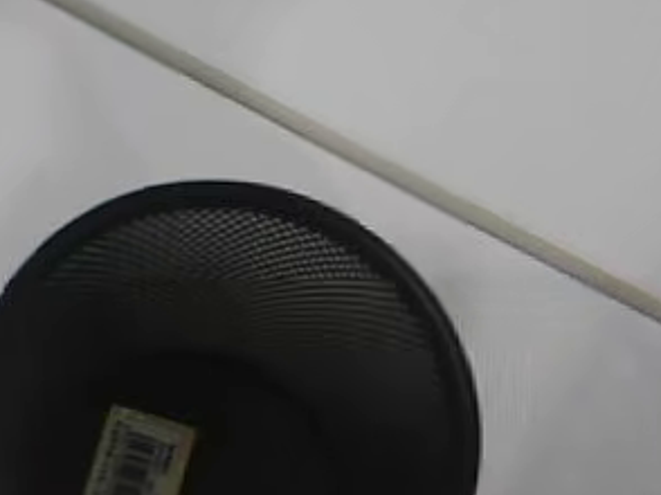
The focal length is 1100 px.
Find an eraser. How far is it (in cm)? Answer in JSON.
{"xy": [138, 473], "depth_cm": 26.4}
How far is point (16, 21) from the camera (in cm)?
31.1
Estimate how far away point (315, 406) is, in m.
0.268
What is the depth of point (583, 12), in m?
0.321
